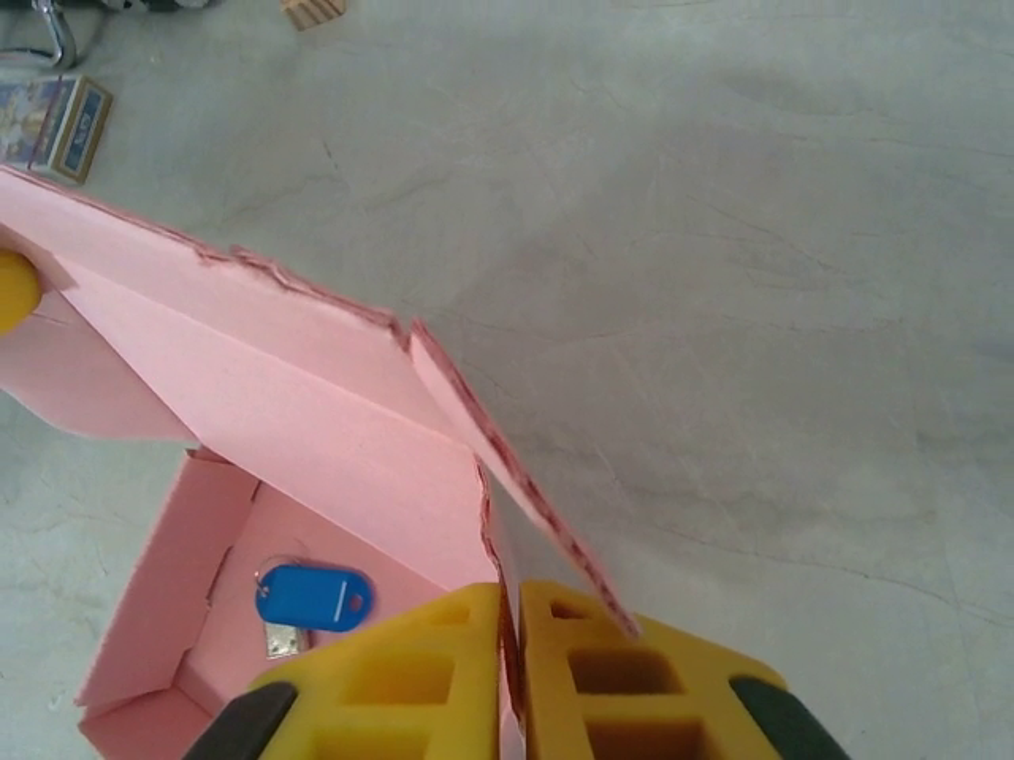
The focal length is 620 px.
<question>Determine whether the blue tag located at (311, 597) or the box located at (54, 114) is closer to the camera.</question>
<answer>The blue tag, it seems.</answer>
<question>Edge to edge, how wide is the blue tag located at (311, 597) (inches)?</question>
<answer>Maybe 0.9in.</answer>
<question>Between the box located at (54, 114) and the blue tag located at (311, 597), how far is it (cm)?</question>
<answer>Roughly 31.6cm.</answer>
